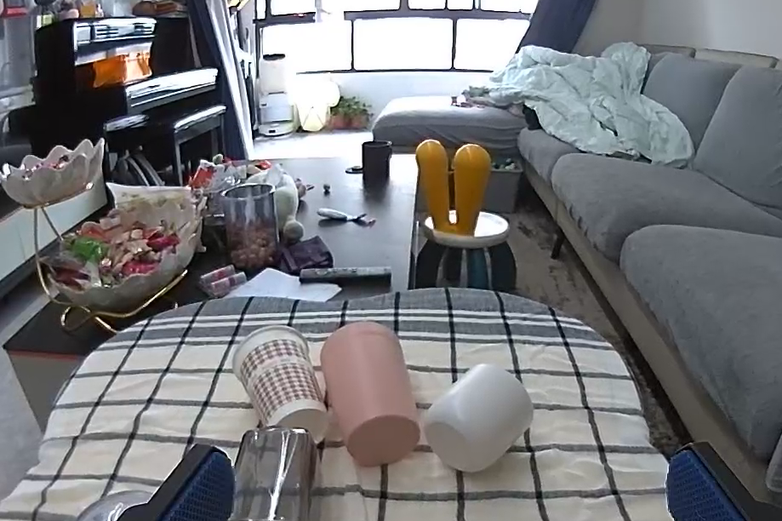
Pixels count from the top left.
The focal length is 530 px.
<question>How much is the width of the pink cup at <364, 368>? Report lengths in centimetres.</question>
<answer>6.6cm.</answer>
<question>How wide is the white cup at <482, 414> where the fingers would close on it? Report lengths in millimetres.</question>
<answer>85mm.</answer>
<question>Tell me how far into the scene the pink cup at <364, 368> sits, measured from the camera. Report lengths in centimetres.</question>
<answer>40.7cm.</answer>
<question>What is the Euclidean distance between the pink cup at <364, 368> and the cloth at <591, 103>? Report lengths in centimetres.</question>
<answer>209.2cm.</answer>
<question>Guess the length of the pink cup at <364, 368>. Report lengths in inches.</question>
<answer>4.7in.</answer>
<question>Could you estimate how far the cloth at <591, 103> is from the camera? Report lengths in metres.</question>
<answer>2.153m.</answer>
